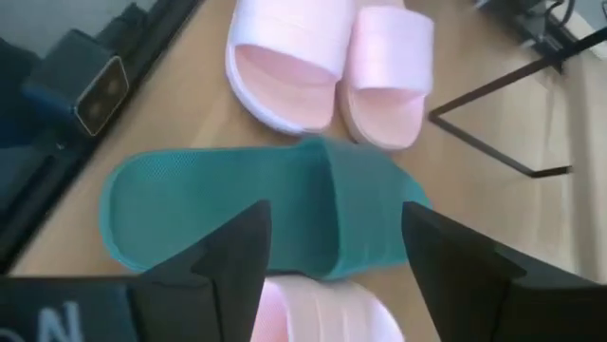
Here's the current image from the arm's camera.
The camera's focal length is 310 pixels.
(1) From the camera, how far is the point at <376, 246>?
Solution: ~22.6 cm
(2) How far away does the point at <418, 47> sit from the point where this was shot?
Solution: ~30.0 cm
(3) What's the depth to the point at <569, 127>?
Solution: ~48.9 cm
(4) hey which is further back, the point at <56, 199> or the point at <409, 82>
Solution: the point at <409, 82>
